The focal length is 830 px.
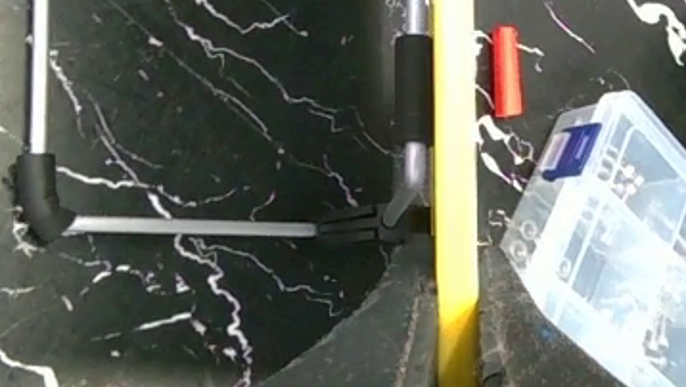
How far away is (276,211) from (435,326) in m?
0.205

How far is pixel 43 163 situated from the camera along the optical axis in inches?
10.49

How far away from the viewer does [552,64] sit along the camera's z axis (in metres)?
0.397

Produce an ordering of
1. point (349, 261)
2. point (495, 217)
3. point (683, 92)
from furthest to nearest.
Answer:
point (683, 92), point (495, 217), point (349, 261)

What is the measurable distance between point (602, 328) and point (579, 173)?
0.066 metres

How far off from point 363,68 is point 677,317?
18.4 cm

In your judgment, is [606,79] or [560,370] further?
[606,79]

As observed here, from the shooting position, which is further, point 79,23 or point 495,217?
point 495,217

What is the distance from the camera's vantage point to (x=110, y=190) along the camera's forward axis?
11.09 inches

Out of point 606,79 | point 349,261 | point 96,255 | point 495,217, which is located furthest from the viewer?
point 606,79

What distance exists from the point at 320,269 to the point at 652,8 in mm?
260

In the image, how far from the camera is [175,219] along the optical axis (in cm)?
29.0

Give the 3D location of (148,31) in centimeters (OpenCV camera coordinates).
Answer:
(-6.5, -5.6, 29.3)

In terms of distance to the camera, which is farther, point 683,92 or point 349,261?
point 683,92

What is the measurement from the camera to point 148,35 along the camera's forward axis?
0.293 m

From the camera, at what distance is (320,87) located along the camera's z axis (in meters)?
0.327

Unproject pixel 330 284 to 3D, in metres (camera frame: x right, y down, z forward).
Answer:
(-0.004, 0.034, 0.321)

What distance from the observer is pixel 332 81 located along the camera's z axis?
0.330 meters

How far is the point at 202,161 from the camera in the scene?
0.299 m

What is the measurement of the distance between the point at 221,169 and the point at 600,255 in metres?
0.164

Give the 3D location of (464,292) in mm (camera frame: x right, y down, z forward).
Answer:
(17, 13, 113)

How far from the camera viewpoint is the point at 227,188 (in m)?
0.303

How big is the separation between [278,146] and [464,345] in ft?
0.693
